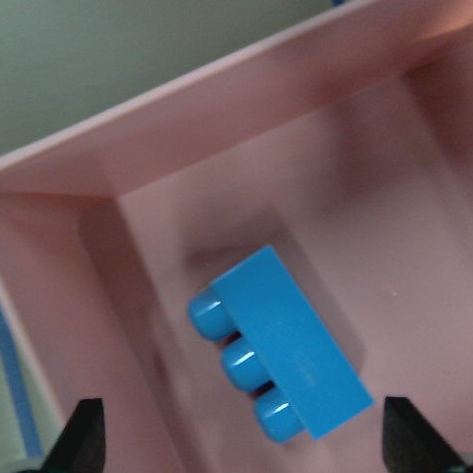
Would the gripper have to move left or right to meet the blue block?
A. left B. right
B

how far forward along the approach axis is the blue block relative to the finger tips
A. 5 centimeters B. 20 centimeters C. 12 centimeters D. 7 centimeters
D

